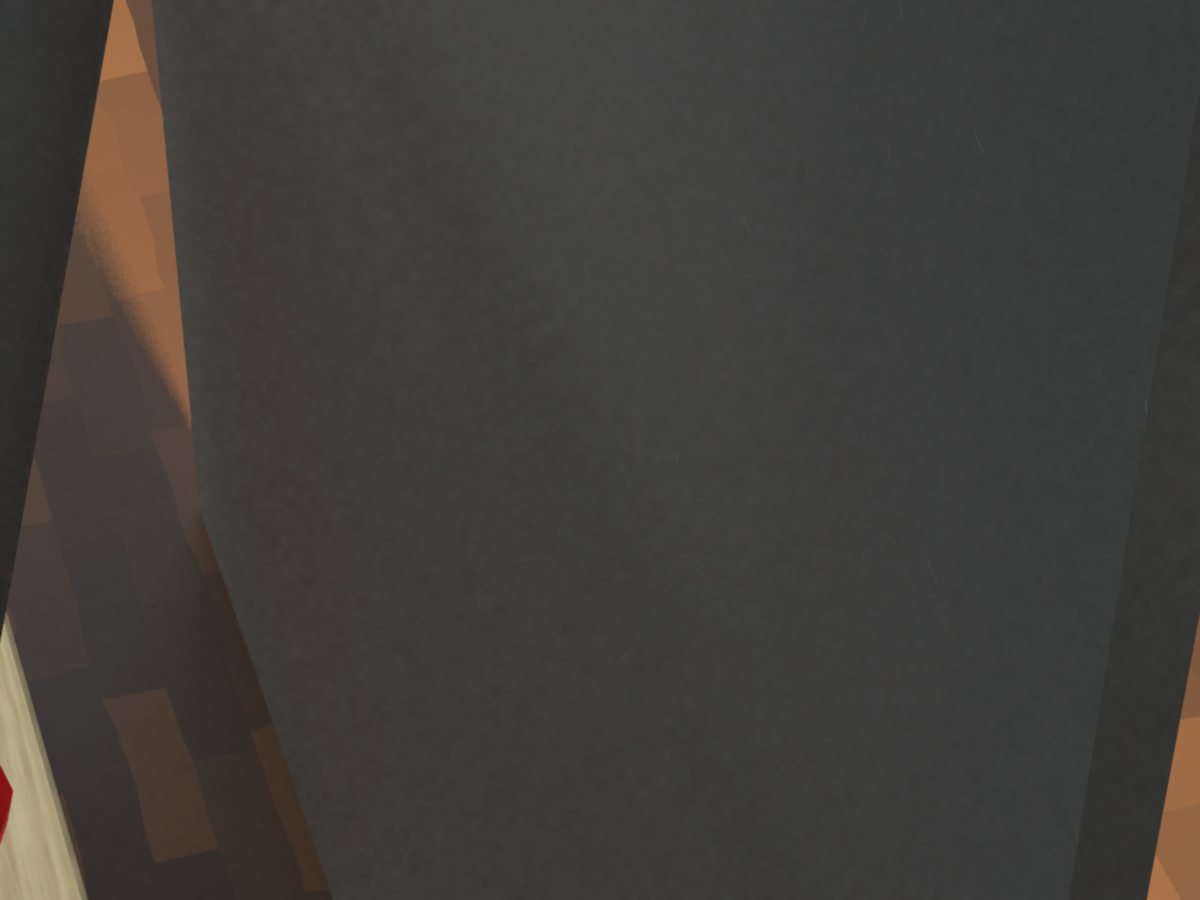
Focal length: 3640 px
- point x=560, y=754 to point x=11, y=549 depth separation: 55 centimeters
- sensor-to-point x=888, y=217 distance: 84 centimeters
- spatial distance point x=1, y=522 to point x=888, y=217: 22 centimeters
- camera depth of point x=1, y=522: 76 centimeters
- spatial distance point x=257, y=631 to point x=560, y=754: 78 centimeters
